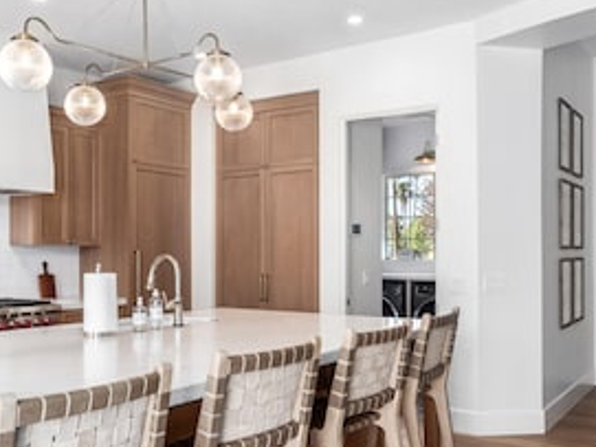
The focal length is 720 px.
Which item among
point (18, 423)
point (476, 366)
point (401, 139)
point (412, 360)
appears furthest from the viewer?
point (401, 139)

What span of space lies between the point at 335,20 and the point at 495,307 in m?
2.23

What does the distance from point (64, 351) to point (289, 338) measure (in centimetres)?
96

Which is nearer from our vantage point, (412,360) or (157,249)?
(412,360)

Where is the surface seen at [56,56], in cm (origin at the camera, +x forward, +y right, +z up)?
(553, -189, 130)

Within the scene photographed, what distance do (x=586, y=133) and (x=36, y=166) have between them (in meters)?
4.59

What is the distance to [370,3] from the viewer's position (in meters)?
4.65

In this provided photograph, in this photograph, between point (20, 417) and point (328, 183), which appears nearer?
point (20, 417)

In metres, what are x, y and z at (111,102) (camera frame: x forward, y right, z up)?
(5.75, -1.52, 0.97)

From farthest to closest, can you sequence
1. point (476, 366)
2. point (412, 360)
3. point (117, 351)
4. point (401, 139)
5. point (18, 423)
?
point (401, 139), point (476, 366), point (412, 360), point (117, 351), point (18, 423)

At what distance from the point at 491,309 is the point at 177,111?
3.06 metres

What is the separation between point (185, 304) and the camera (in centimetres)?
645

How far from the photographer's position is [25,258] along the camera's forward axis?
5562mm

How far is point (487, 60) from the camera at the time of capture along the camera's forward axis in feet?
16.5

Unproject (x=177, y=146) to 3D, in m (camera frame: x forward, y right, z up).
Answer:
(6.19, -1.05, 0.66)

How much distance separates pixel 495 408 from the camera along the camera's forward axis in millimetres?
4991

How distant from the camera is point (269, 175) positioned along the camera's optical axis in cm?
593

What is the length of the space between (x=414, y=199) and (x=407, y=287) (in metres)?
1.33

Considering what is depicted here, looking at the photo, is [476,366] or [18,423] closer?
[18,423]

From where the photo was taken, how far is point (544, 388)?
5094 millimetres

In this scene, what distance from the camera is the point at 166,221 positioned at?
19.7 feet

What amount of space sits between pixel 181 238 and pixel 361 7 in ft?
8.32

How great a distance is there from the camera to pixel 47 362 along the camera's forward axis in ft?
7.55
